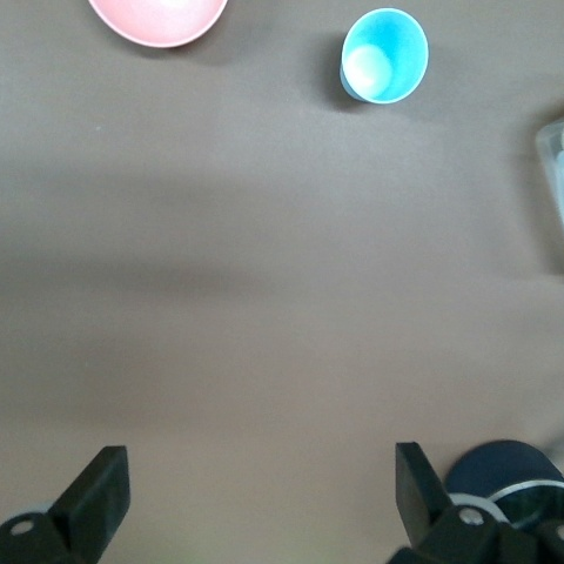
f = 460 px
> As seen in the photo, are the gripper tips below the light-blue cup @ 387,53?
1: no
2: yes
2
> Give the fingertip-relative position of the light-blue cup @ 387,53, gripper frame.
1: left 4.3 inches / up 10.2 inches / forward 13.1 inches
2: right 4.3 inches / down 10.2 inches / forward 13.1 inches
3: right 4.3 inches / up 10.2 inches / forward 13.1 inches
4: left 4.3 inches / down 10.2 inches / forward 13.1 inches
3
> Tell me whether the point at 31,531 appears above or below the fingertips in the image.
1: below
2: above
1
